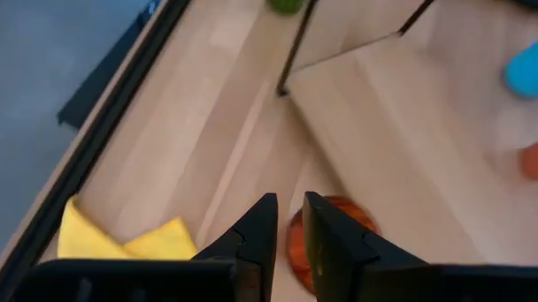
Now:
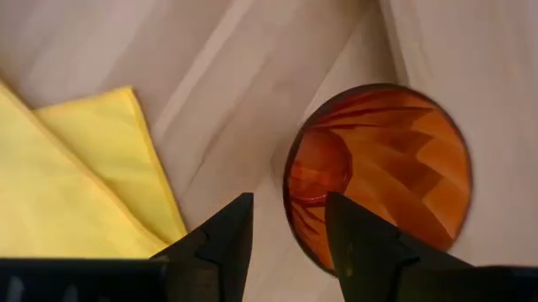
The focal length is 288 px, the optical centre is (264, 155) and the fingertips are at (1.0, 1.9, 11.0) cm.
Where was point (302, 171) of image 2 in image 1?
[296, 250]
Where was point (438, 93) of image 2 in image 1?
[366, 193]
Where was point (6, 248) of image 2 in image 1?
out of view
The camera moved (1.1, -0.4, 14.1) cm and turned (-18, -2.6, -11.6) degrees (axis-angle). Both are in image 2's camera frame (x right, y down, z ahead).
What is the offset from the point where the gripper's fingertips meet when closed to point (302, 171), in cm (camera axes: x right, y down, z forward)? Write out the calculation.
Same point in image 1: (296, 250)
Lens distortion: small
With the camera's turn undone = (296, 250) rotated by (18, 2.6, 11.6) degrees = (297, 163)
Shift in y = 163 - 171 = -8 px, too small to triangulate
Depth ≈ 17.4 cm
Right of the camera = (x - centre x) * depth / focal length = (302 - 264) * 17.4 / 288 = 2.3 cm
Down from the camera = (y - centre y) * depth / focal length = (171 - 155) * 17.4 / 288 = 1.0 cm
Offset = (right, down, depth) - fingertips = (2.3, 1.0, 17.4) - (1.0, 1.9, 11.0) = (1.3, -0.9, 6.4) cm
Would closing now pinch that exact spot? no
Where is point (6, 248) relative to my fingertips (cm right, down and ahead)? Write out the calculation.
Same point in image 1: out of view, so can't triangulate
Depth ≈ 19.8 cm
Right of the camera ≈ -18.0 cm
Down from the camera ≈ 6.5 cm
Offset = (right, down, depth) - fingertips = (-18.0, 6.5, 19.8) - (1.0, 1.9, 11.0) = (-19.0, 4.6, 8.8) cm
Would closing now pinch that exact spot? no
